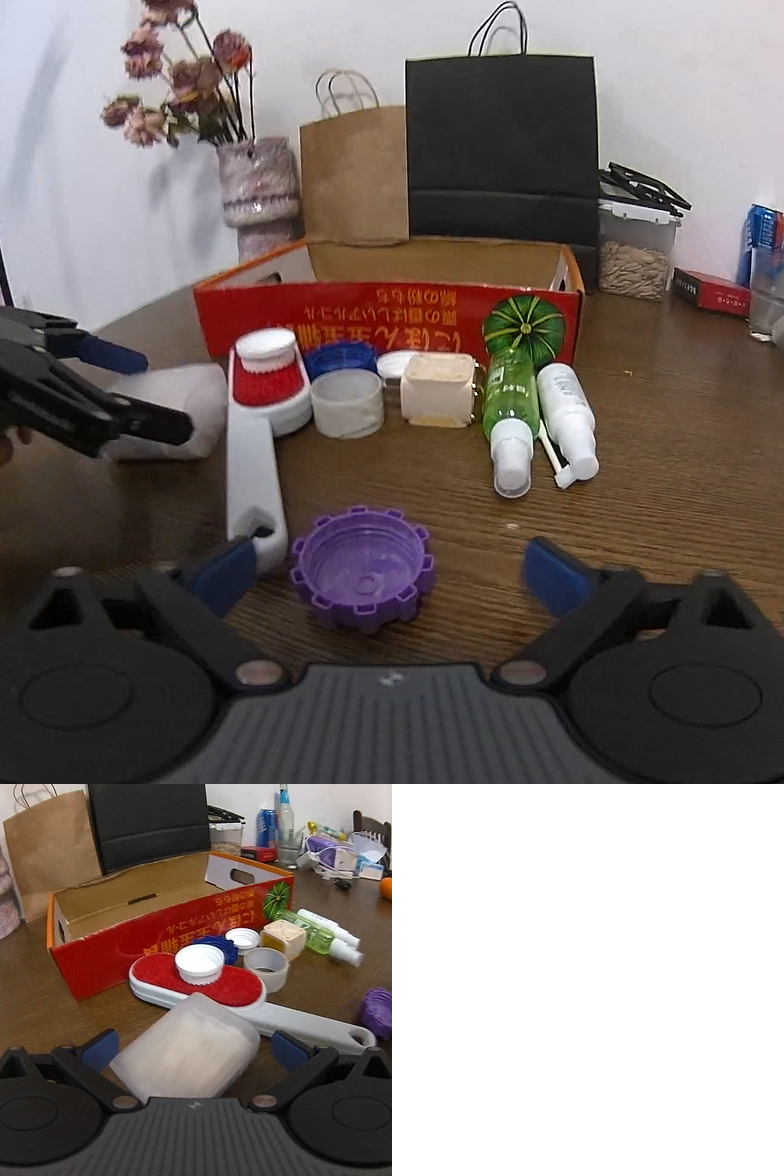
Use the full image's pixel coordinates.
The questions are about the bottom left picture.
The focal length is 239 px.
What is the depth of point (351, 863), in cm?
50.1
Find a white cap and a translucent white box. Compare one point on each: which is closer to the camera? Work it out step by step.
White cap: at (199, 963), depth: about 19.2 cm
Translucent white box: at (188, 1061), depth: about 13.3 cm
Depths: 13.3 < 19.2
Answer: translucent white box
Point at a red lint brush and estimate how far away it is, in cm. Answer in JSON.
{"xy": [229, 984], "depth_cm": 19.5}
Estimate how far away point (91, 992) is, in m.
0.23
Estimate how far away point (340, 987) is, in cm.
22.0
